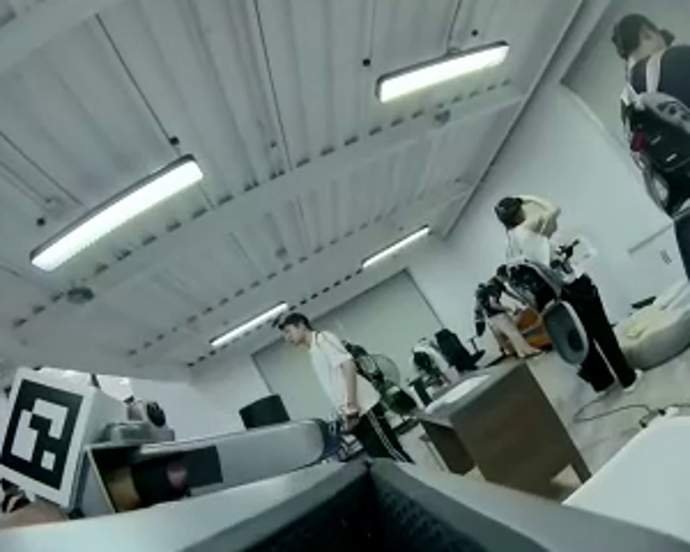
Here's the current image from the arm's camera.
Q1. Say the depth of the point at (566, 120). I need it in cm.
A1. Estimated at 311.1 cm.

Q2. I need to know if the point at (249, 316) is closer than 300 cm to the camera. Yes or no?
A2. No.

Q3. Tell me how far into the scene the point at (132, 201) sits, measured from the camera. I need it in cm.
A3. Looks like 180.8 cm.

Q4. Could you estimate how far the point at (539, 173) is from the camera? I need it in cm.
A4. The point at (539, 173) sits about 377.7 cm away.

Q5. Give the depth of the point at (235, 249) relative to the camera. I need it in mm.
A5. Its depth is about 3484 mm.

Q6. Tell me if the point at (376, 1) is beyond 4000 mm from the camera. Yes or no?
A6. No.

